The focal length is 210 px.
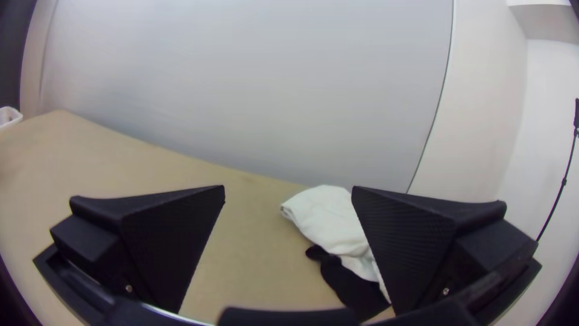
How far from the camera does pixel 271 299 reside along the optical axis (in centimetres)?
20.8

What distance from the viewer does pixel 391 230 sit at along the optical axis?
0.068 meters

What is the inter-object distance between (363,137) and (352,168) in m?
0.108

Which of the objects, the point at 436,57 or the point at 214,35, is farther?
the point at 436,57

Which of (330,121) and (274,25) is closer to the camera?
(274,25)

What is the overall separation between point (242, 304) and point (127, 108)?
2.189ft

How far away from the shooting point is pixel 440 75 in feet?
1.968

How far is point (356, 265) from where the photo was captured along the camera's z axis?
281 mm

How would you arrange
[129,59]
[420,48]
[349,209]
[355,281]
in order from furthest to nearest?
[420,48], [129,59], [349,209], [355,281]

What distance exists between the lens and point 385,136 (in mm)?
640

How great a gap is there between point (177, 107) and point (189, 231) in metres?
0.583

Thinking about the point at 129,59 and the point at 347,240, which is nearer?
the point at 347,240

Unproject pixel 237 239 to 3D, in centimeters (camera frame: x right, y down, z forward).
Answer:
(-8.6, 16.6, 30.5)

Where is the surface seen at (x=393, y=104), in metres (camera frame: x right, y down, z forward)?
(0.338, -0.110, 0.613)

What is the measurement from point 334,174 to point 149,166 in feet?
1.777

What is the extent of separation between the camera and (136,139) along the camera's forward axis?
51.2 centimetres

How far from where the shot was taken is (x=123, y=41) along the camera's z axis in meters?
0.470

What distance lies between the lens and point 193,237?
7.0 cm

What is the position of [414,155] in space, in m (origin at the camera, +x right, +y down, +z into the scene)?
(0.465, 0.063, 0.675)

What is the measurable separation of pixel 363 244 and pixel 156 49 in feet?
2.356

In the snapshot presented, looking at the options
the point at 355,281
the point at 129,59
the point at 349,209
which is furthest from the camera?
the point at 129,59

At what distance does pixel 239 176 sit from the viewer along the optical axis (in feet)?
1.703

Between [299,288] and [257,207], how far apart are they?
0.670 feet
